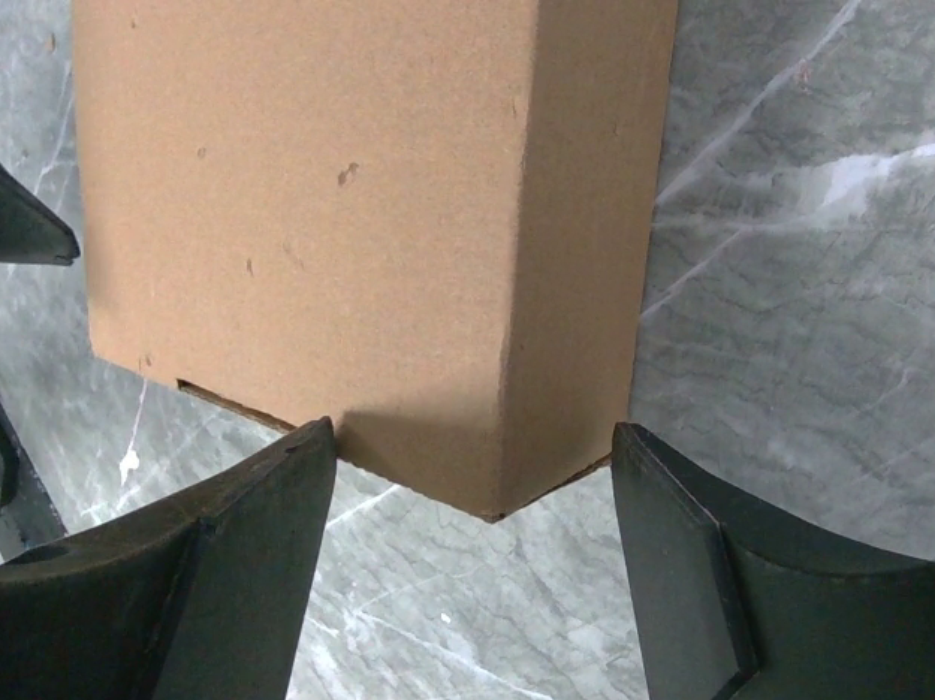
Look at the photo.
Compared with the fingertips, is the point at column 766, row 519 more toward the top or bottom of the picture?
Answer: bottom
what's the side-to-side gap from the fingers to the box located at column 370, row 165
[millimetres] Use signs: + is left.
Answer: +21
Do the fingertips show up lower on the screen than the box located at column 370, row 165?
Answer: yes
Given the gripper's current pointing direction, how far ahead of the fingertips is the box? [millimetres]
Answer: 35
